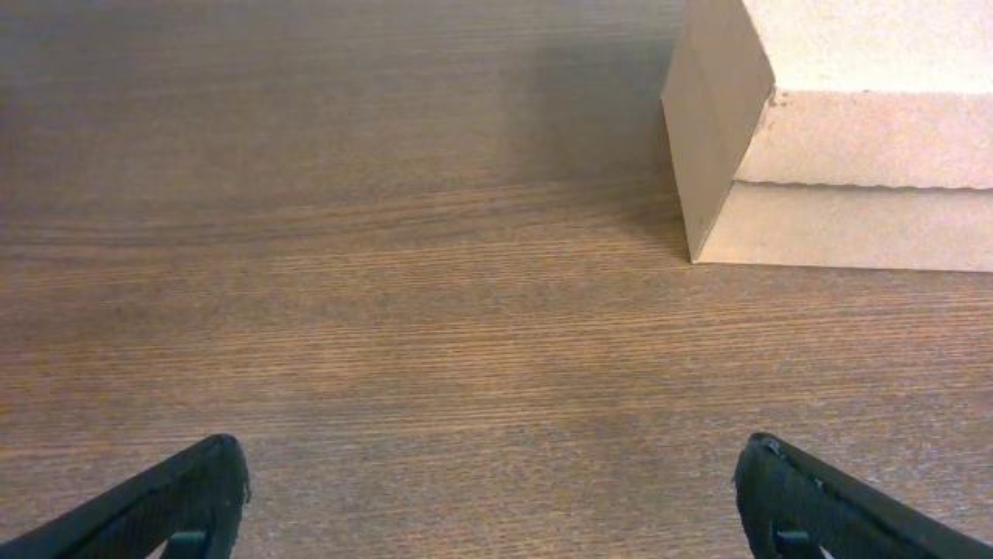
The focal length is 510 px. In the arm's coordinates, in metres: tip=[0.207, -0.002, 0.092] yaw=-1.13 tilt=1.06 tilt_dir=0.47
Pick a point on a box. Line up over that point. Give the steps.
Box: at (829, 92)
Going straight down, the gripper lands at: (505, 540)
Offset right in the picture ≈ 0.108 m
Offset up in the picture ≈ 0.116 m
Picture right, in the arm's axes = (cos(yaw), sin(yaw)) = (cos(-1.13), sin(-1.13)) = (0.427, -0.904)
Picture up, in the arm's axes = (-sin(yaw), cos(yaw)) = (0.904, 0.427)
Move = offset right × picture right + offset up × picture up = 0.108 × (0.427, -0.904) + 0.116 × (0.904, 0.427) = (0.151, -0.048) m
Goal = tip + move = (0.207, -0.002) + (0.151, -0.048) = (0.358, -0.050) m
Length of the move = √(0.151² + (-0.048)²) = 0.158 m
Lined up before moving (within 0.02 m)? 0.158 ≥ 0.02, so no
